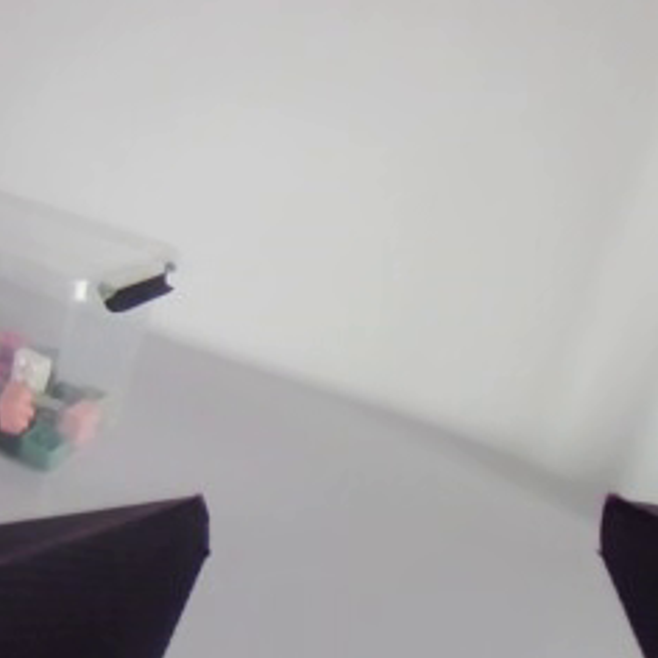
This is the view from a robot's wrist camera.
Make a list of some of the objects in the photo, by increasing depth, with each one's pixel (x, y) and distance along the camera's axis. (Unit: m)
green foam block: [40, 447]; 0.441 m
pink foam block: [79, 422]; 0.470 m

